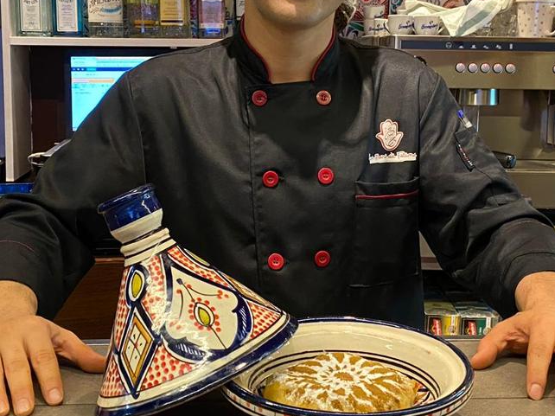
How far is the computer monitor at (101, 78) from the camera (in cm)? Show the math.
Opposite edges: (71, 131), (150, 54)
Actual span: about 39.4 cm
Apparent span = sqrt((150 - 71)^2 + (131 - 54)^2) = 110 px
Focal length: about 740 px
Distance = focal length * actual span / apparent span = 740 * 39.4 / 110 = 265.1 cm
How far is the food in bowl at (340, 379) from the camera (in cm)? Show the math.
Opposite edges: (264, 384), (421, 397)
Actual span: about 15.6 cm
Apparent span = sqrt((421 - 264)^2 + (397 - 384)^2) = 158 px
Distance = focal length * actual span / apparent span = 740 * 15.6 / 158 = 73.1 cm
